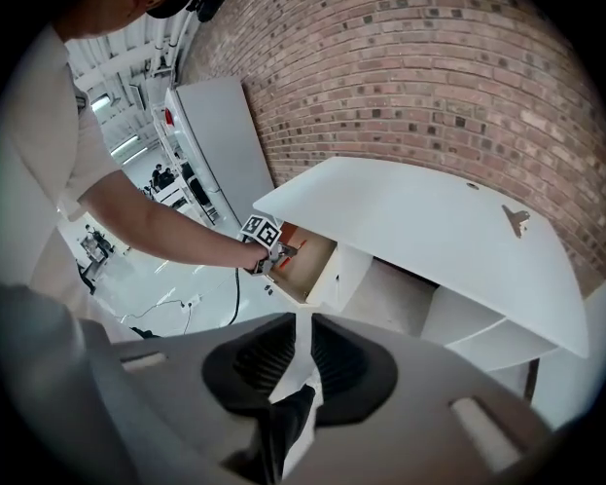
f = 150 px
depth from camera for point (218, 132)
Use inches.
about 33.5 inches
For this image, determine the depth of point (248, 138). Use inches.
about 41.0 inches
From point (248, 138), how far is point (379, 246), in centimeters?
about 132.0 centimeters
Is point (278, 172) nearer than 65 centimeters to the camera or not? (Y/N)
N
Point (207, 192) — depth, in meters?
about 1.274 meters
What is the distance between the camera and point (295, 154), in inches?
about 41.3 inches
